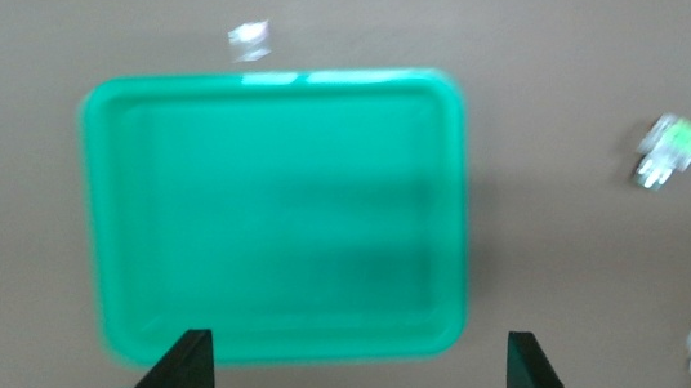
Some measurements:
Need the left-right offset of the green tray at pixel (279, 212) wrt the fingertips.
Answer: left: 9.9 cm
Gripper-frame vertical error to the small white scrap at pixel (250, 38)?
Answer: up: 14.1 cm
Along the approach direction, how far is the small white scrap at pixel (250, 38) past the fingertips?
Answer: 30.0 cm
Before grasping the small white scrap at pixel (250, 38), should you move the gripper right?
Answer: no
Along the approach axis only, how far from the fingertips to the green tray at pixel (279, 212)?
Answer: 31.2 cm
